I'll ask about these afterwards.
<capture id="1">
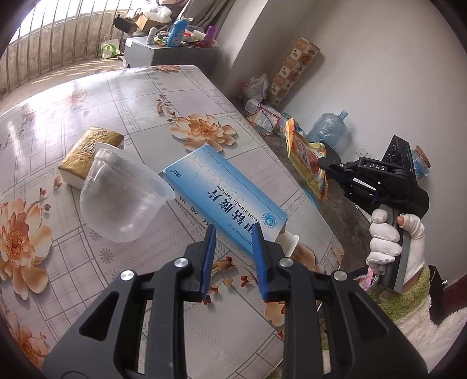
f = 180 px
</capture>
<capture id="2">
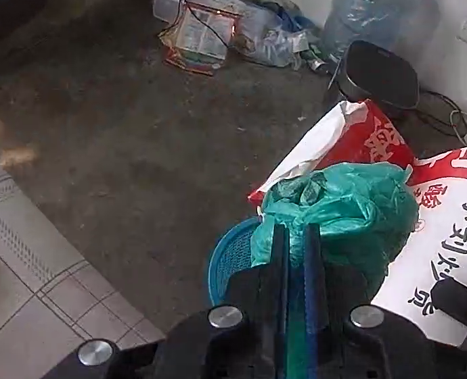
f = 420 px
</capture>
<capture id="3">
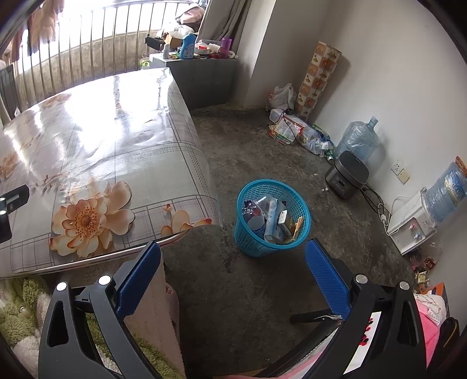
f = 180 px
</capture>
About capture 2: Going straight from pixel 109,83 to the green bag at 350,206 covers 108.2 centimeters.
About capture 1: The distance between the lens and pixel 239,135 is 30.8 centimeters.
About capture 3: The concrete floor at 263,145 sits 112.0 centimeters from the camera.
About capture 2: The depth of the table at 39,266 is 28.0 centimeters.
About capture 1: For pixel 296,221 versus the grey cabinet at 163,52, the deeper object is the grey cabinet at 163,52.
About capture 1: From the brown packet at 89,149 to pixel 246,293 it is 22.2 centimeters.
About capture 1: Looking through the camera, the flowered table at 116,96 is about 24.3 centimeters away.
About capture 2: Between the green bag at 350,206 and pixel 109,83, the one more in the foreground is the green bag at 350,206.
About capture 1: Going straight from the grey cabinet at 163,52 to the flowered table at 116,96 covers 73.3 centimeters.
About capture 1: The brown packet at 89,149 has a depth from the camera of 14.1 centimeters.
